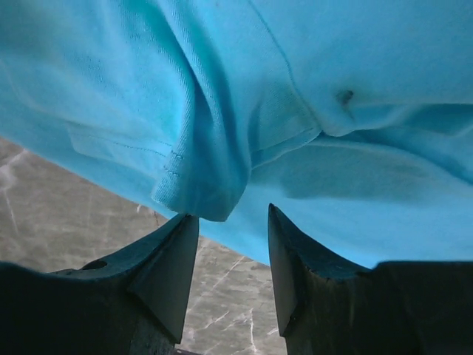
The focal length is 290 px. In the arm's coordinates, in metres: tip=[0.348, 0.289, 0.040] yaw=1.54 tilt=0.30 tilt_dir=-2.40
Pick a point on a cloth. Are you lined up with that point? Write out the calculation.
Cloth: pixel (214, 110)
Spot straight below the gripper: (239, 190)
Offset right in the picture ≈ -0.004 m
Offset up in the picture ≈ 0.058 m
Picture right, in the arm's axes = (cos(yaw), sin(yaw)) = (cos(1.54), sin(1.54)) = (0.031, 1.000)
Picture up, in the arm's axes = (-sin(yaw), cos(yaw)) = (-1.000, 0.031)
Move = offset right × picture right + offset up × picture up = -0.004 × (0.031, 1.000) + 0.058 × (-1.000, 0.031) = (-0.058, -0.002) m
Goal = tip + move = (0.348, 0.289) + (-0.058, -0.002) = (0.290, 0.287) m
Distance to move = √((-0.058)² + (-0.002)²) = 0.058 m
Lined up (within 0.02 m)? 0.058 ≥ 0.02, so no
